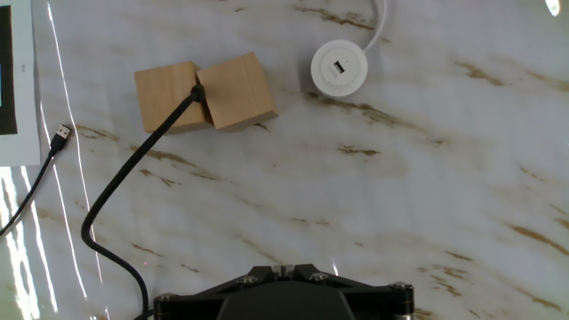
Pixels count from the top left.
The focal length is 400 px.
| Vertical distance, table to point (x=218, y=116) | 57 mm |
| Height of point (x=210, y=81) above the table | 57 mm |
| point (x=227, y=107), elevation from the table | 57 mm |
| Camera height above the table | 446 mm |
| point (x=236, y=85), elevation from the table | 56 mm |
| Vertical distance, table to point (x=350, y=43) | 18 mm |
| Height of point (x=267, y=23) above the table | 0 mm |
